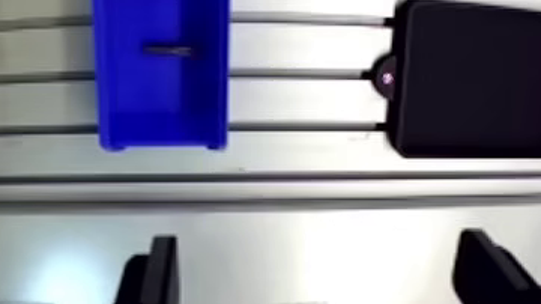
the table at (305, 215) distance from viewpoint: 55.7 cm
nearer to lens (the blue bin at (128, 103) / the surface at (95, 20)): the surface at (95, 20)
the surface at (134, 173) distance to camera: 53.3 cm
the surface at (96, 283) camera range: 55.2 cm
farther one between the surface at (161, 294) and the surface at (169, 188): the surface at (169, 188)
camera depth of the surface at (30, 247): 53.0 cm
